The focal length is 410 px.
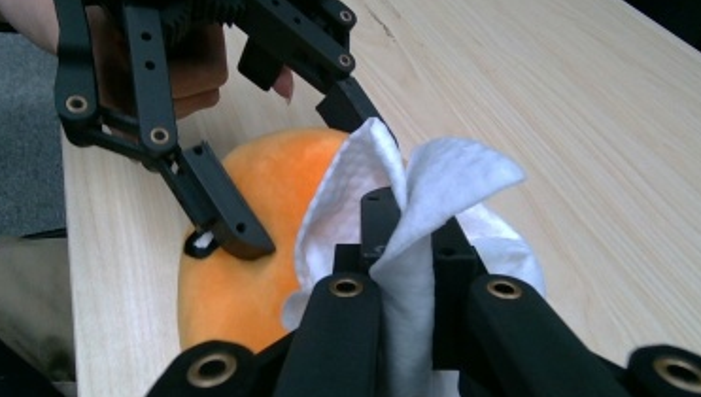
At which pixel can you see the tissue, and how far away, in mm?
[431, 191], 82 mm

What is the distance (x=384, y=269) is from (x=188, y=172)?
0.257ft

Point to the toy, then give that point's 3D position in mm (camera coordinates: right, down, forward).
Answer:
(259, 191), at (-28, -2, 129)

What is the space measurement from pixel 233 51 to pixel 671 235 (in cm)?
34.3

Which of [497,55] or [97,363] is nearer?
[97,363]

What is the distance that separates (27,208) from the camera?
958 millimetres

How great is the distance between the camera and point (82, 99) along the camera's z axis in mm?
115

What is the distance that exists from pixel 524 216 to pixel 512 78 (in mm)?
154

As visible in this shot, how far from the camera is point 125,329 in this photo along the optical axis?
19.0 centimetres

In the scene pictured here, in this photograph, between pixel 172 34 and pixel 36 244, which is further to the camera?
pixel 36 244

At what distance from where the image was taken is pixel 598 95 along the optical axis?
356 millimetres

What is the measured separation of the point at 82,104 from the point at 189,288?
60 millimetres

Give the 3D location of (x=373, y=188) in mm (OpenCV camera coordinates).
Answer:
(6, -3, 107)

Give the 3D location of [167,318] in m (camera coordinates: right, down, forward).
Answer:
(-0.086, 0.056, 0.196)

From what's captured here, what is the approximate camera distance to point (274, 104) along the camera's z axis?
29.5cm

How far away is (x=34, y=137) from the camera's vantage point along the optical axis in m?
1.084

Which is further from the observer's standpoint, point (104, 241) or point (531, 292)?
point (104, 241)

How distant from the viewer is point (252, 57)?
0.183 m

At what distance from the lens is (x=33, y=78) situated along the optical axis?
1214 millimetres
